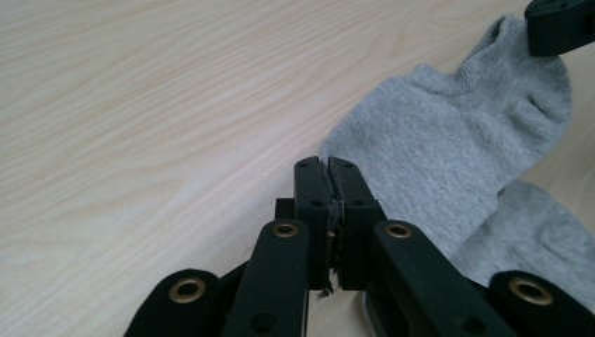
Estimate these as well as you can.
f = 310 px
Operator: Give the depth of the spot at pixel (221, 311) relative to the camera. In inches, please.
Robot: roughly 2.4 inches
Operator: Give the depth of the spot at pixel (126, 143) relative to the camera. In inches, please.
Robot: roughly 7.6 inches
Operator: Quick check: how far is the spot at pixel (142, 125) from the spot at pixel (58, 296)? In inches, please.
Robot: roughly 4.2 inches
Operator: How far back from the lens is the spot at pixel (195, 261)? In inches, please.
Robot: roughly 6.2 inches
